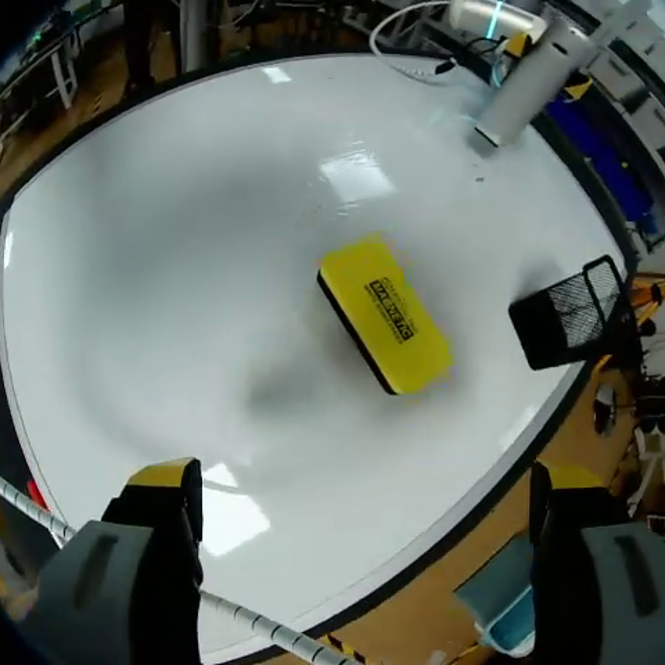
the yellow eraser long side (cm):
10.9
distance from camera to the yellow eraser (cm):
19.2
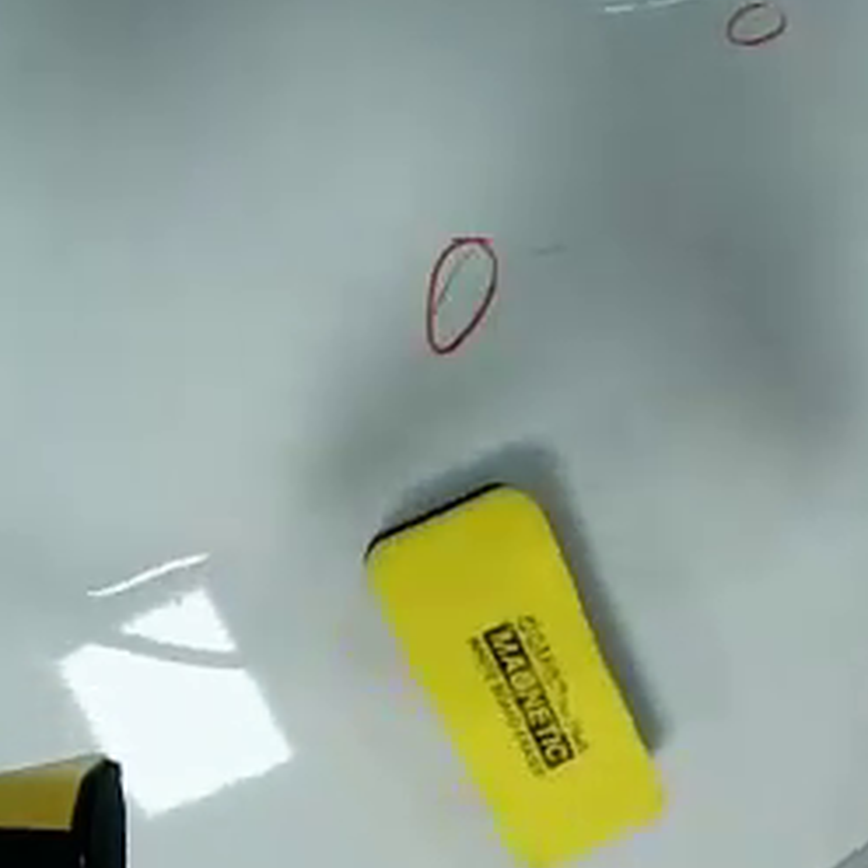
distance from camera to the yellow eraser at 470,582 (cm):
18.7
